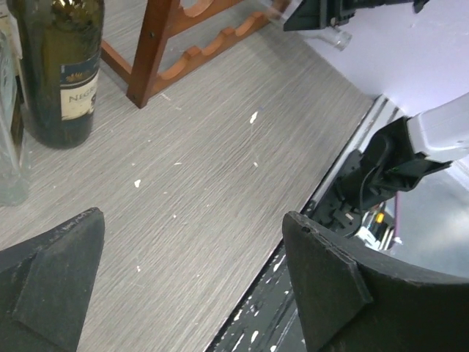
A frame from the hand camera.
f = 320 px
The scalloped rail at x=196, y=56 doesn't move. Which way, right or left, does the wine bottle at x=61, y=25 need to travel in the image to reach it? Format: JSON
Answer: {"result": "right"}
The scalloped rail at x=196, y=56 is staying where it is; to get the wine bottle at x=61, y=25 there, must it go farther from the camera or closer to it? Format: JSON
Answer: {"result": "farther"}
